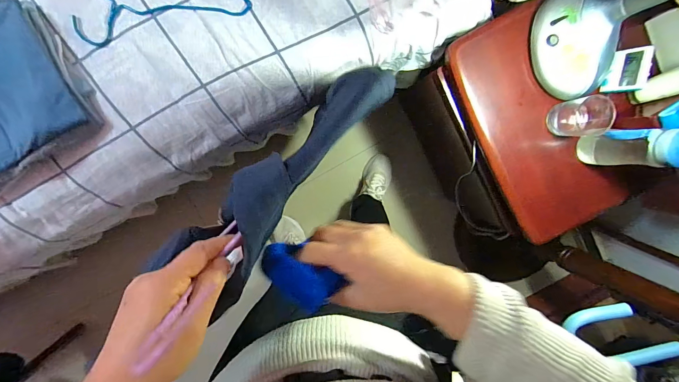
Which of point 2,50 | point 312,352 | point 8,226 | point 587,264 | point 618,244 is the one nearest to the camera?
point 312,352

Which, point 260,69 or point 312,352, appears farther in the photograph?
point 260,69

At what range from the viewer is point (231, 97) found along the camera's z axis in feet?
2.02

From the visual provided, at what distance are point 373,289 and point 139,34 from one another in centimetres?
60.5

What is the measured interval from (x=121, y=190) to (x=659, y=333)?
5.606 ft

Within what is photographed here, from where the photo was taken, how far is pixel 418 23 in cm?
59.9

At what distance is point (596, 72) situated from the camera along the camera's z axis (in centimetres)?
59.7

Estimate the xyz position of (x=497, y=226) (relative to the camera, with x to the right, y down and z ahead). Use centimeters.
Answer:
(39.5, 8.9, 81.1)

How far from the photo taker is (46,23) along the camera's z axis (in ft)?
1.83

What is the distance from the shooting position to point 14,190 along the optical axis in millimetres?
616

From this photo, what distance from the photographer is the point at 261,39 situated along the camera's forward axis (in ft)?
1.92

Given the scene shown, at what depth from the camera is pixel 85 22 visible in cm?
56.6

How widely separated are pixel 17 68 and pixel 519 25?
891 millimetres

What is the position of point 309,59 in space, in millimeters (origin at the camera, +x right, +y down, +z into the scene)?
(-55, -242, 599)

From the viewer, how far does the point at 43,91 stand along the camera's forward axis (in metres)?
0.55

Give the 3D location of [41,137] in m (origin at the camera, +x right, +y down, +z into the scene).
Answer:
(-0.502, -0.089, 0.547)

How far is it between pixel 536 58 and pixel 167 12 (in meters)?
0.69

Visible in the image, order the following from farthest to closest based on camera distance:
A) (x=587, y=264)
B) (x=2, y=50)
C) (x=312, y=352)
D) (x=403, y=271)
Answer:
1. (x=587, y=264)
2. (x=2, y=50)
3. (x=312, y=352)
4. (x=403, y=271)

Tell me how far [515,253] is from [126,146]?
1119 mm

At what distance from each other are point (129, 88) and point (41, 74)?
0.414 feet

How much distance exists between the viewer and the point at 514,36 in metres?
0.62

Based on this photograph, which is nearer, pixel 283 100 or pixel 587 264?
pixel 283 100

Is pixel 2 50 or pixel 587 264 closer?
pixel 2 50
